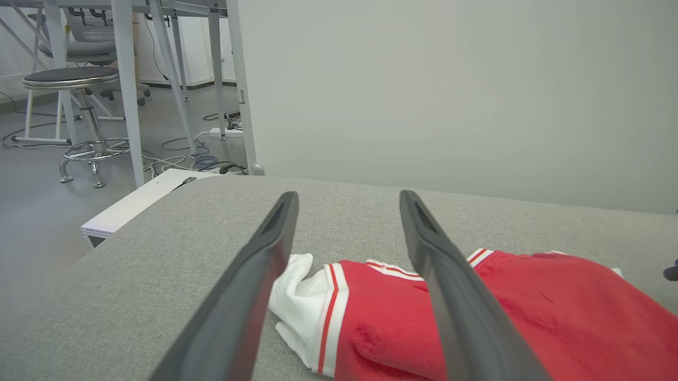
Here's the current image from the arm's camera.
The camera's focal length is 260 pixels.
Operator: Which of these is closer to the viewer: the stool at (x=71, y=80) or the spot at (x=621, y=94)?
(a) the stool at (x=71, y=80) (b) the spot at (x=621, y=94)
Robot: (b)
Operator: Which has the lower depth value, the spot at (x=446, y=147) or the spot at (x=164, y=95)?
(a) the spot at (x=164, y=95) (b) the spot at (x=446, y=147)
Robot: (b)
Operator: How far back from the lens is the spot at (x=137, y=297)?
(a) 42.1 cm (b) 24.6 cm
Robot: (b)
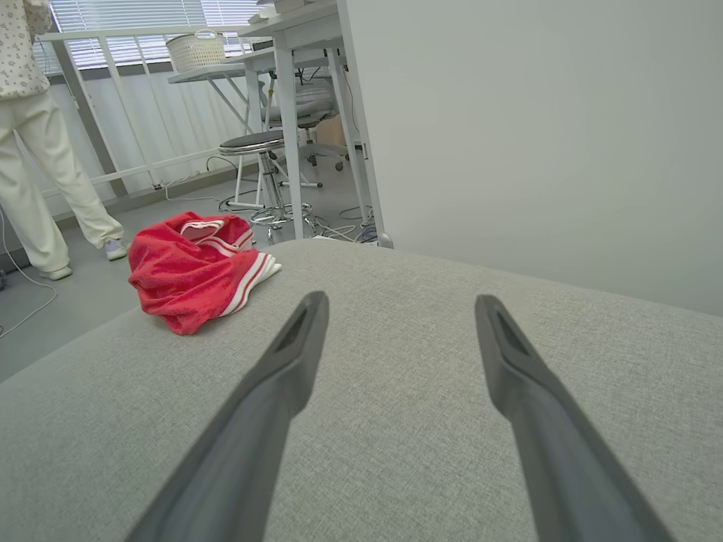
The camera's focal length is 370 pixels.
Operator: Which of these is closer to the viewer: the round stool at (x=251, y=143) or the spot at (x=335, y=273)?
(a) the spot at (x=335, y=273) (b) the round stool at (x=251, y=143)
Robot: (a)
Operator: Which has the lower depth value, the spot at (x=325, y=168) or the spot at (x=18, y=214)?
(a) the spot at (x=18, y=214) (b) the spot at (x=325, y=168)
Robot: (a)
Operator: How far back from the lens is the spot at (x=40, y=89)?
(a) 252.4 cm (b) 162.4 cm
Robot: (b)
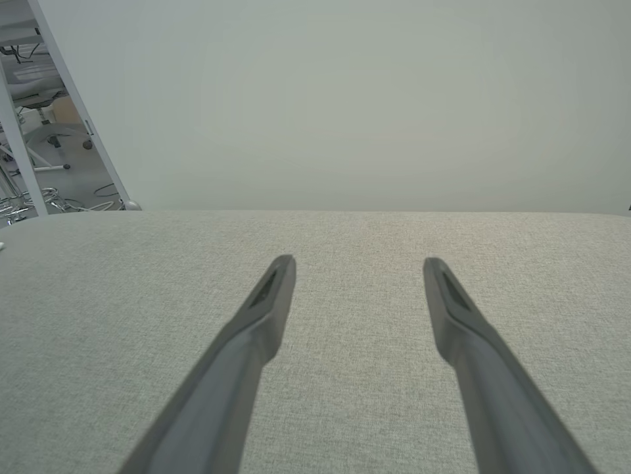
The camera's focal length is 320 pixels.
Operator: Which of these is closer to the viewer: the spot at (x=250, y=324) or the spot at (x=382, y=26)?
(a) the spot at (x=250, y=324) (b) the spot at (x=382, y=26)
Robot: (a)
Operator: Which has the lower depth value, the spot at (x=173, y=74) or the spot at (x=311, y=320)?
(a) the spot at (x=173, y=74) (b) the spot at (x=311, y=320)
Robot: (b)
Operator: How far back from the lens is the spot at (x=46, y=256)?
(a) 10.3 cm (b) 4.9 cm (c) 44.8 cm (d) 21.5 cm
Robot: (c)
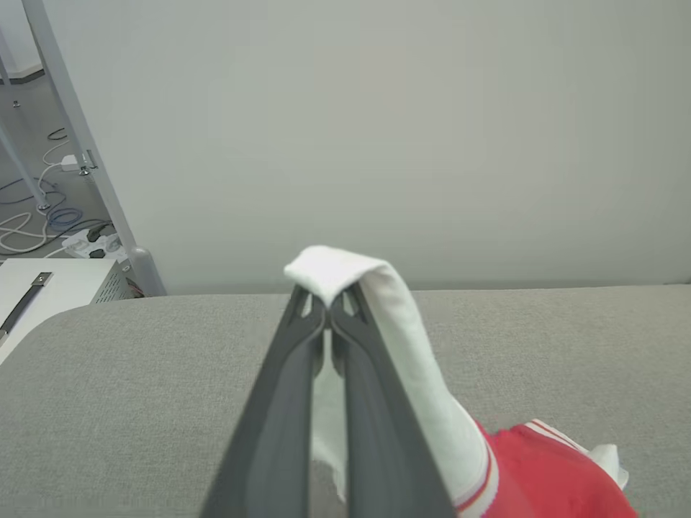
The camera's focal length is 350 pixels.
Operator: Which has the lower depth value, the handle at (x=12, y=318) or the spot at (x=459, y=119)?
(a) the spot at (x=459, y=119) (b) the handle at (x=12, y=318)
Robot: (a)
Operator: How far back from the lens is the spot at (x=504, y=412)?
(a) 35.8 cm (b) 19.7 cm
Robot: (a)
